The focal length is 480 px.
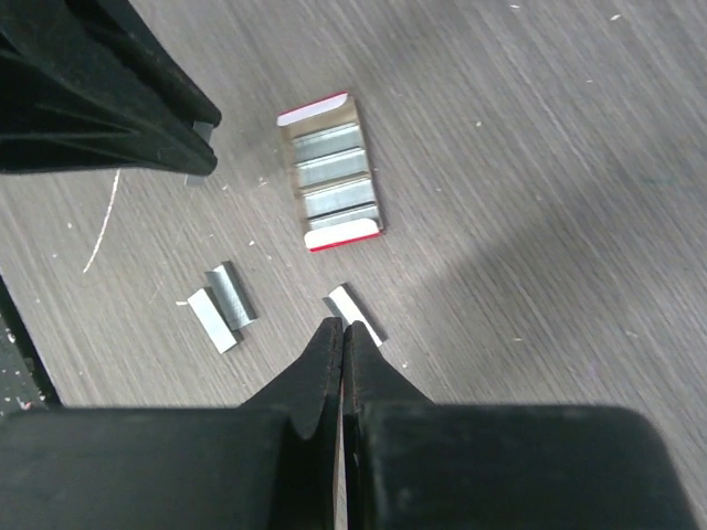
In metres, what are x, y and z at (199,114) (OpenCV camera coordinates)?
(-0.059, -0.058, 0.184)

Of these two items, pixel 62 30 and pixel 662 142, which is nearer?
pixel 62 30

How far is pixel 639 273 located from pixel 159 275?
24.9 centimetres

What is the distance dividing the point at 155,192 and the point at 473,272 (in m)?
0.185

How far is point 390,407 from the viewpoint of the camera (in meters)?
0.035

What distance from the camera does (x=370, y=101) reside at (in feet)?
0.782

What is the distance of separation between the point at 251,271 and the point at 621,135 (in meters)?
0.190

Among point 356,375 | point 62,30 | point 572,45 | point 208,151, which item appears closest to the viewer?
point 356,375

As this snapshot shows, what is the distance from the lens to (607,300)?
21.2cm

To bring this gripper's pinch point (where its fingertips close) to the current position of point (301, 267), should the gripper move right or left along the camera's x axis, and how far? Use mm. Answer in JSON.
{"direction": "left", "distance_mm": 24}

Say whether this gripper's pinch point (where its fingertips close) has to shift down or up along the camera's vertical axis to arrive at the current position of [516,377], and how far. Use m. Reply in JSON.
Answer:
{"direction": "down", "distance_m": 0.033}

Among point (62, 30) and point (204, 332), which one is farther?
point (204, 332)

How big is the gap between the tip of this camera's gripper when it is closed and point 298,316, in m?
0.109

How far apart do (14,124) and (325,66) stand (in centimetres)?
14.6

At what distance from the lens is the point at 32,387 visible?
31.2 centimetres

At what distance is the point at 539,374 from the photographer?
221 millimetres

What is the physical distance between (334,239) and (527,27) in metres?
0.132

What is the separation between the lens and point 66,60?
0.122m

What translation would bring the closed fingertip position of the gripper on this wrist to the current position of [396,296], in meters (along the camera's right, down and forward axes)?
(0.025, -0.004, 0.090)

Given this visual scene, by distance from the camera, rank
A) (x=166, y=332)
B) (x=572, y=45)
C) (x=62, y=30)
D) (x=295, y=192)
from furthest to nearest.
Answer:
(x=166, y=332) → (x=295, y=192) → (x=572, y=45) → (x=62, y=30)

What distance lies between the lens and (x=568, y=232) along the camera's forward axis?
0.215m

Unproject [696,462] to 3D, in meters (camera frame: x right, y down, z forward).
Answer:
(0.149, 0.085, 0.204)

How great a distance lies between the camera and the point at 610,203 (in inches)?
8.25

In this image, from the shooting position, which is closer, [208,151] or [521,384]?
[208,151]

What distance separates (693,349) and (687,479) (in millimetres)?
58

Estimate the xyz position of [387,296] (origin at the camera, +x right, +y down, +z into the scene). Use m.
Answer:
(0.017, 0.016, 0.241)

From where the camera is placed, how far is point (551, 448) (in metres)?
0.032
